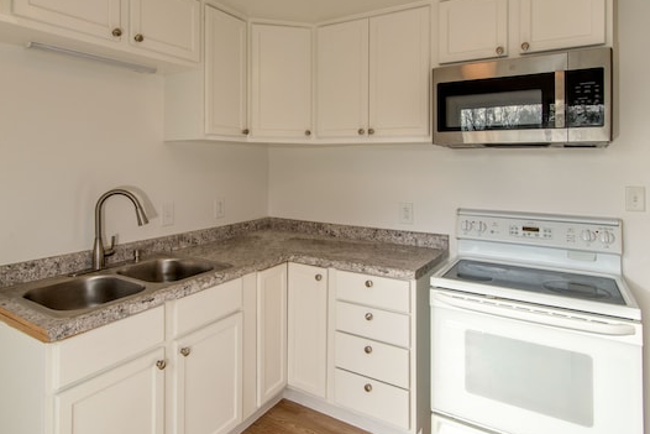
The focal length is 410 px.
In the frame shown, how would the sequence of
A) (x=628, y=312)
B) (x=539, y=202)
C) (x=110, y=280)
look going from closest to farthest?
(x=628, y=312) → (x=110, y=280) → (x=539, y=202)

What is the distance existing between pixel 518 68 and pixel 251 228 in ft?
6.19

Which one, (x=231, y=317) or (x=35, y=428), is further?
(x=231, y=317)

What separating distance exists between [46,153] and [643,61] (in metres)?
2.67

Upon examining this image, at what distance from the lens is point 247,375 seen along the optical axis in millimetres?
2027

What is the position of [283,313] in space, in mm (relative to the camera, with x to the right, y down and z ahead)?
(-229, 528, 2258)

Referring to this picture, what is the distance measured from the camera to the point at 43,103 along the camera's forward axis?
1.68 metres

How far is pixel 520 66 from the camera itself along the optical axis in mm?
1783

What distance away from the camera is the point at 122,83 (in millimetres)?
1994

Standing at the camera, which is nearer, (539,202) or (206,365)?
(206,365)

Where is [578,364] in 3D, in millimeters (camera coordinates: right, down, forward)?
(964, 558, 1601)

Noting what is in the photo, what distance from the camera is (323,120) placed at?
2.40m

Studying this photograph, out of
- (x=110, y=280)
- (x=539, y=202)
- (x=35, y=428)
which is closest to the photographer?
(x=35, y=428)

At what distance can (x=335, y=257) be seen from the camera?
218 centimetres

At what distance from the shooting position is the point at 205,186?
2.51m

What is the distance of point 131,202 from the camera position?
80.9 inches

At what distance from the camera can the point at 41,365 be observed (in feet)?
4.00

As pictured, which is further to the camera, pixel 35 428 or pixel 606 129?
pixel 606 129

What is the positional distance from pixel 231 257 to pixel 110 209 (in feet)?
2.08

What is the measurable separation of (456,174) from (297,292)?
1.11m

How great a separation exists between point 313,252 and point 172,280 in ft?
2.48

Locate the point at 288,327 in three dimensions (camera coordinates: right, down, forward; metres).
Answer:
(-0.20, 0.61, 2.29)

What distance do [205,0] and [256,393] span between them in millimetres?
2007
